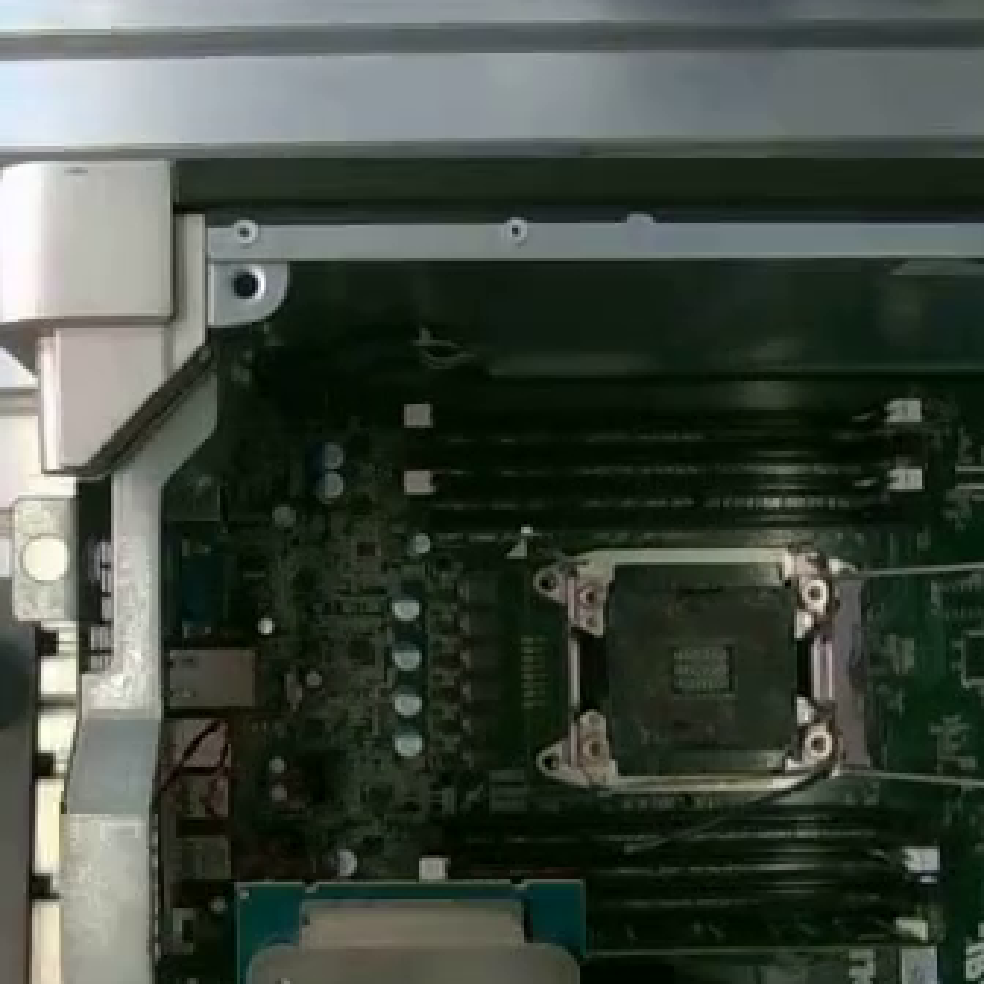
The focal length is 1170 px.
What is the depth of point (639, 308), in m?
0.285
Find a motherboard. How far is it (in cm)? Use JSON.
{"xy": [765, 660], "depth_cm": 36.2}
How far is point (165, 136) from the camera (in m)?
0.383
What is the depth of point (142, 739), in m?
0.221
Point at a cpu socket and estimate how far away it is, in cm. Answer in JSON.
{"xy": [701, 654], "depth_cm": 36.2}
